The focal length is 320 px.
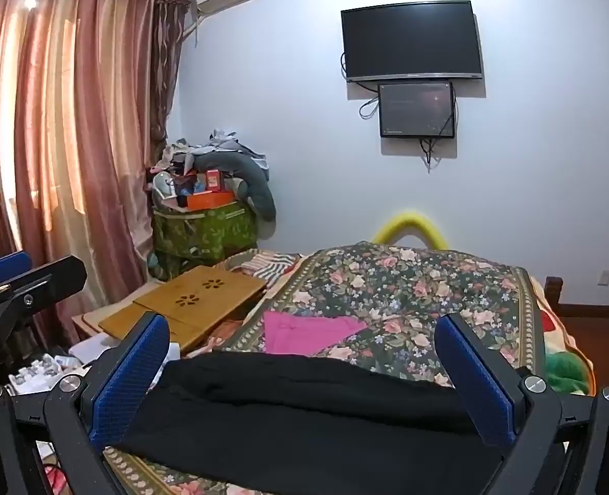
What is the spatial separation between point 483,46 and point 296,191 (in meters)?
1.434

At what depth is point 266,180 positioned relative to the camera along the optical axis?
1.981 metres

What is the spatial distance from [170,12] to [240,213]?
1674 mm

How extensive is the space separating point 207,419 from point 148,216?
1.871 m

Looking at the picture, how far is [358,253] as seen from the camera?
1070 millimetres

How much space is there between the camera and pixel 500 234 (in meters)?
1.503

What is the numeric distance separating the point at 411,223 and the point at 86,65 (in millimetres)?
2185

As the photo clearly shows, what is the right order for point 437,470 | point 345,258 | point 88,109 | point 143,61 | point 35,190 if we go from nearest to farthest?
point 437,470 → point 345,258 → point 35,190 → point 88,109 → point 143,61

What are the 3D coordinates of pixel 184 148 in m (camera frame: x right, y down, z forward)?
(-0.854, -0.693, 2.072)

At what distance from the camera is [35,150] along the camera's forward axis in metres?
1.179

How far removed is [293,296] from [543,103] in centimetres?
156.5

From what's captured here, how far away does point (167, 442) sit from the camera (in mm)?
338

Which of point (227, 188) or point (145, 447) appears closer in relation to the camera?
point (145, 447)

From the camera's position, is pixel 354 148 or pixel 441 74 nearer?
pixel 441 74

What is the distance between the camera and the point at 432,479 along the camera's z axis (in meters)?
0.285

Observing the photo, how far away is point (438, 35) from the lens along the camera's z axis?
124.5cm

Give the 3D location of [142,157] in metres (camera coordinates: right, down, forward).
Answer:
(-1.107, -0.604, 1.906)

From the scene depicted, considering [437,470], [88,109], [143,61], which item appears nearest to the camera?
[437,470]

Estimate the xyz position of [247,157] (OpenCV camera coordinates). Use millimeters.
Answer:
(-350, -551, 1885)

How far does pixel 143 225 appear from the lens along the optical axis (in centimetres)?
192.9

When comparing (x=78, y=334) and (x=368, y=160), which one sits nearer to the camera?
(x=78, y=334)

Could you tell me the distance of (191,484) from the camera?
0.865ft

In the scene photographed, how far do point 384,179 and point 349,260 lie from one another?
0.844m
